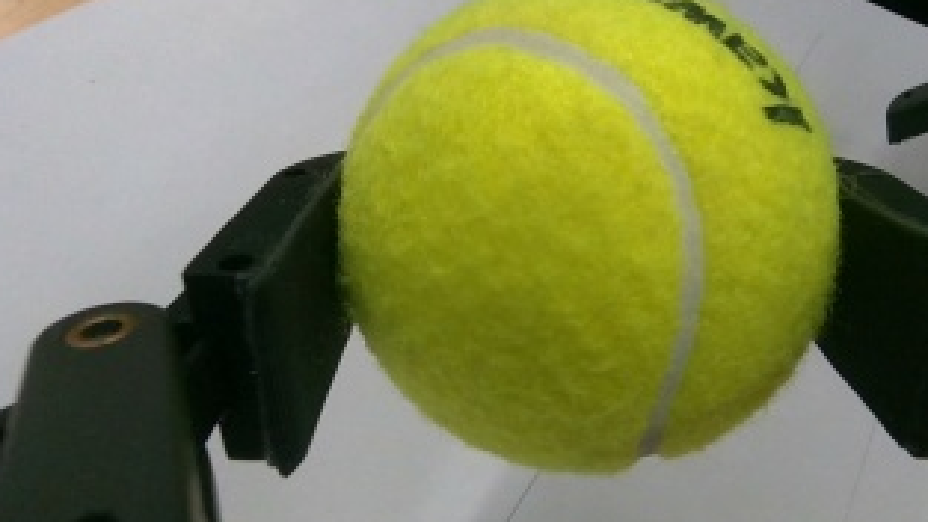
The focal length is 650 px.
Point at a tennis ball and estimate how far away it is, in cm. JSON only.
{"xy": [588, 215], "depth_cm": 7.2}
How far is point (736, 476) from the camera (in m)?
0.215
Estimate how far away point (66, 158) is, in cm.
25.3
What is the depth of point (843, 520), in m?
0.211
